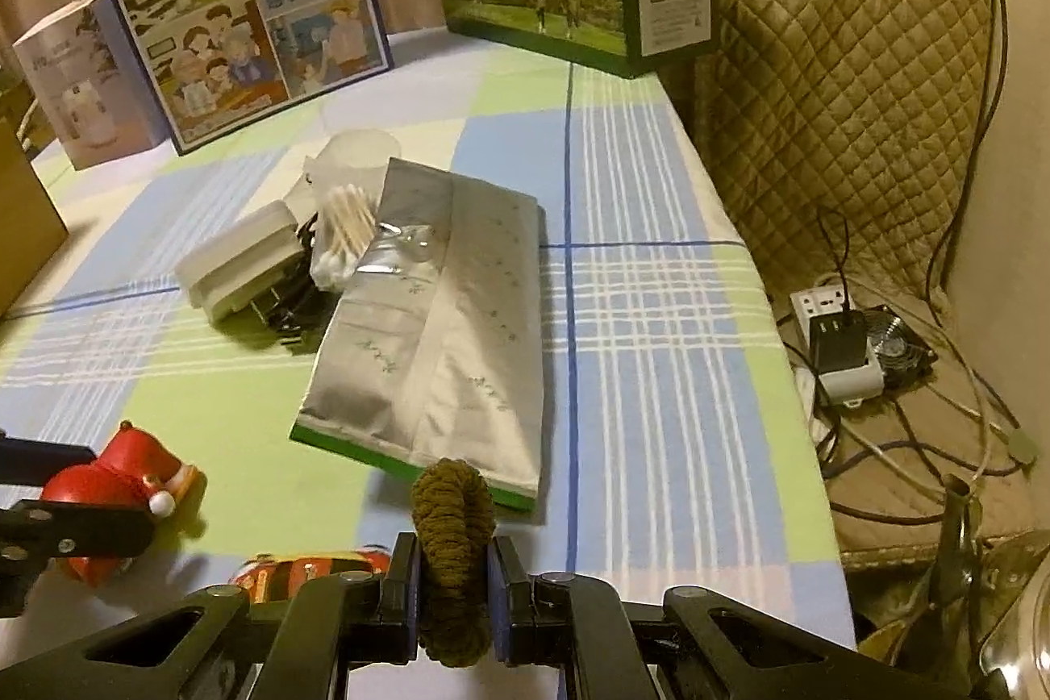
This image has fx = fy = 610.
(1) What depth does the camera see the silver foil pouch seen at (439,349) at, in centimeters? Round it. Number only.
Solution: 21
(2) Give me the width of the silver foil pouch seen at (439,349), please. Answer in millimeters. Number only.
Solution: 78
